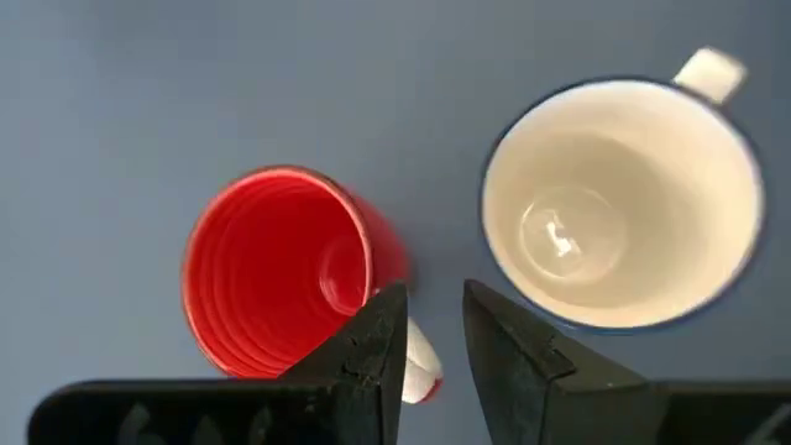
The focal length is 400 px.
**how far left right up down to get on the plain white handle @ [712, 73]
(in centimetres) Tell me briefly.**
10.0 centimetres to the right and 5.8 centimetres up.

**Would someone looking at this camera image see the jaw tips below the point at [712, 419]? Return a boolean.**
False.

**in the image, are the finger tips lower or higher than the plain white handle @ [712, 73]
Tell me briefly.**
The finger tips are lower in the image.

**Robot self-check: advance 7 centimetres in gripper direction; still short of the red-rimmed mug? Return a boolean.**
true

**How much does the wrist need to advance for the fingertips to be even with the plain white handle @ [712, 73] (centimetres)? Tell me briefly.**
Looks like 5.3 centimetres.

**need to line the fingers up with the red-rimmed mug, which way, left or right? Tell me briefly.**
I'm going with left.

